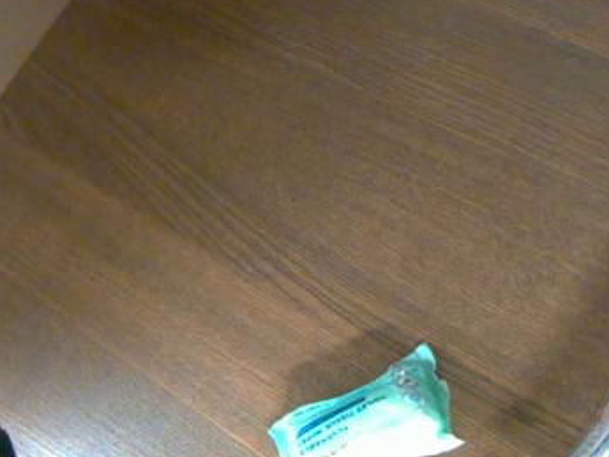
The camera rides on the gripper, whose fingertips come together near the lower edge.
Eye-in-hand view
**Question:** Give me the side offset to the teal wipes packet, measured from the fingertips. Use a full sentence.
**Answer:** Laterally, the teal wipes packet lies away from the gripper tips by 0.7 cm right.

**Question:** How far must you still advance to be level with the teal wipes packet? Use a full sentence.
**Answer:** Only counting the approach direction, the teal wipes packet is forward of the fingertip plane by 19.0 cm.

